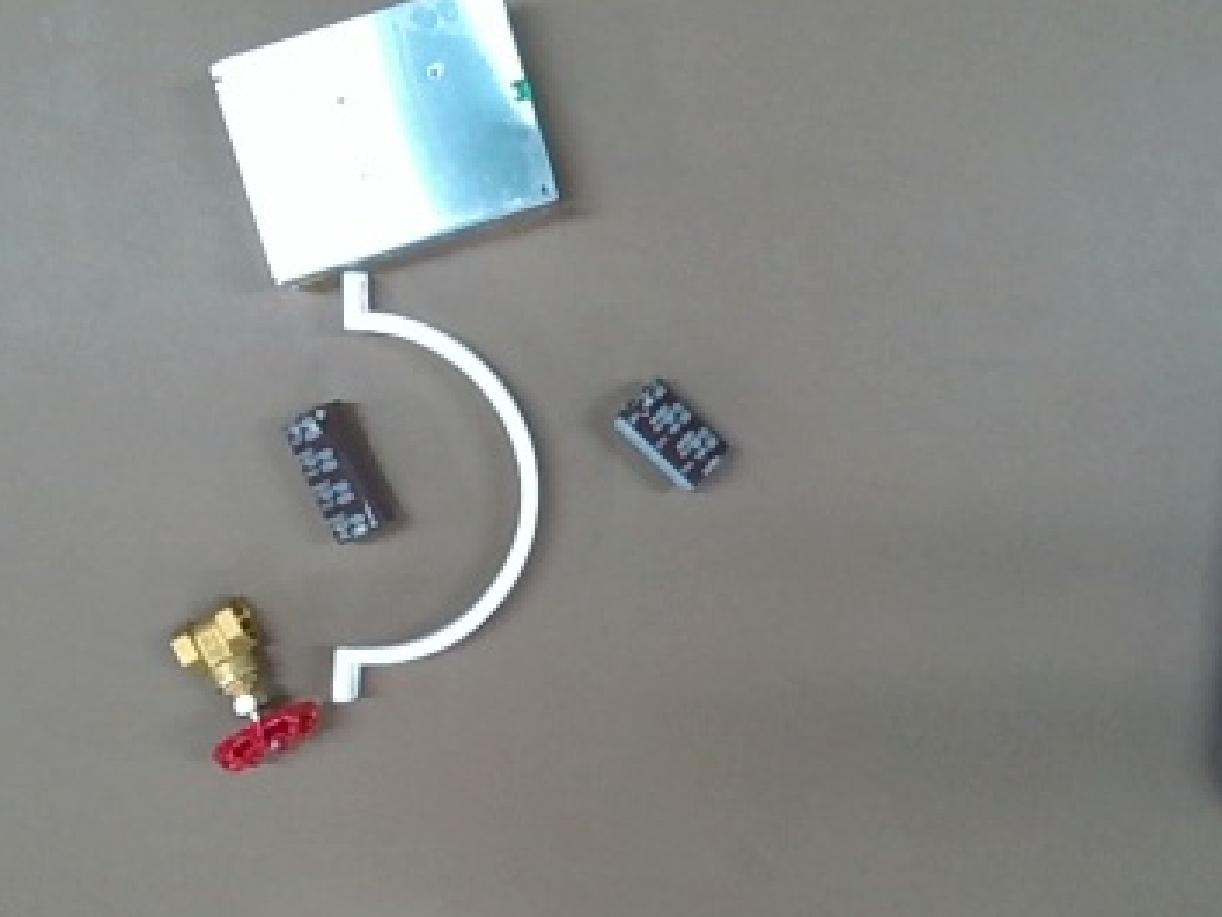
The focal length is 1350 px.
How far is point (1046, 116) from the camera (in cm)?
60.7
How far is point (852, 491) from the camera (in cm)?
63.0
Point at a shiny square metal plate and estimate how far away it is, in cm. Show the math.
Position in the image: (387, 137)
Endpoints: (245, 178), (530, 88)
Apparent span = √((530 − 245)² + (178 − 88)²) = 299 px
True span ≈ 12.9 cm
Depth = focal length × true span / apparent span = 1350 × 12.9 / 299 = 58.2 cm
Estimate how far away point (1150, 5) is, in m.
0.600
